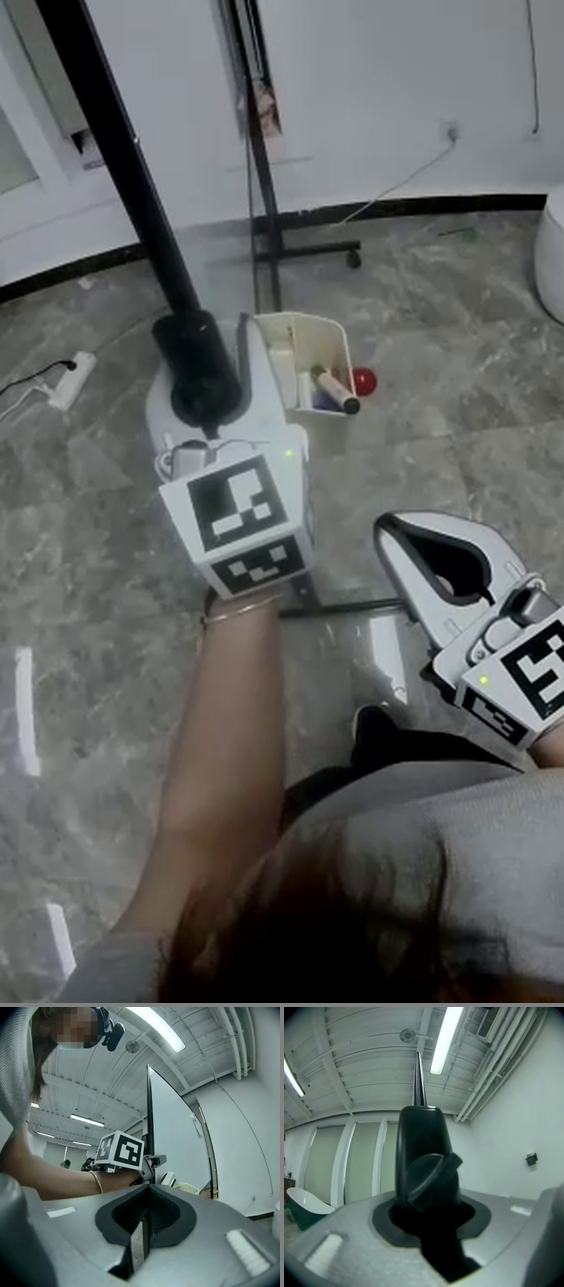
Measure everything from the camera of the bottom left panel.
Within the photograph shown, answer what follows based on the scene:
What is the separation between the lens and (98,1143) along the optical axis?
4493mm

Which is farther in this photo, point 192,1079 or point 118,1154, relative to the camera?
point 192,1079

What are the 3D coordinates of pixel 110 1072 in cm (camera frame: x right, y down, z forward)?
(-60.7, -143.2, 124.3)

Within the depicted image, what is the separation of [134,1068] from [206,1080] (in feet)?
4.568

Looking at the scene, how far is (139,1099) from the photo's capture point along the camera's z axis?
77.90 inches

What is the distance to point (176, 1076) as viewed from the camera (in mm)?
1248

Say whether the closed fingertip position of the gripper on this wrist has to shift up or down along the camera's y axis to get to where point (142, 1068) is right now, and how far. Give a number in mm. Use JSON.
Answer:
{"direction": "up", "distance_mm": 1497}

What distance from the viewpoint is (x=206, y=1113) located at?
45.83 inches

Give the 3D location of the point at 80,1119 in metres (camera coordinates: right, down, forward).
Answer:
(-1.764, -0.793, 2.134)

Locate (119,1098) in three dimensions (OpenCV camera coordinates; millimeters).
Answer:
(-551, -1242, 1945)

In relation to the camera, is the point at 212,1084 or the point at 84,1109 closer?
the point at 212,1084

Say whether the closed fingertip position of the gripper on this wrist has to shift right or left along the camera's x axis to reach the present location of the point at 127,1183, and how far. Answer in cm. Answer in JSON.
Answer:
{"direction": "left", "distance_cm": 3.3}

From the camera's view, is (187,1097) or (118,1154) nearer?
(118,1154)

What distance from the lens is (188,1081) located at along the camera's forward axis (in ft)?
4.167

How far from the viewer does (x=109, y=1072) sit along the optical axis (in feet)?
4.098

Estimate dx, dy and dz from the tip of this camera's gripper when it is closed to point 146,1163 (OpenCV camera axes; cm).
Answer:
(0.9, -1.4, 6.8)

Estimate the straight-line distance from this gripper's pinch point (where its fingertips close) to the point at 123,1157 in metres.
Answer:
0.058

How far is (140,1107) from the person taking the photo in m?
2.261

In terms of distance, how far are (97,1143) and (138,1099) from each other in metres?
3.587

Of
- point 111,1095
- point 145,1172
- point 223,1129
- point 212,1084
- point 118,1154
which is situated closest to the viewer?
point 118,1154

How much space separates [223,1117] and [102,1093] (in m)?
2.570

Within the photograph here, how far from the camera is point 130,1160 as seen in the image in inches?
5.90

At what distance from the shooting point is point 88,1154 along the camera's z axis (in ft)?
14.899

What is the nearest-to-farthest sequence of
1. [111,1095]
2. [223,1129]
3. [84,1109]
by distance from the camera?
[223,1129], [111,1095], [84,1109]

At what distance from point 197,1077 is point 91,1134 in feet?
15.520

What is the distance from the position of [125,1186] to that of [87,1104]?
2710 mm

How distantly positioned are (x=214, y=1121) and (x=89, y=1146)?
220.87 inches
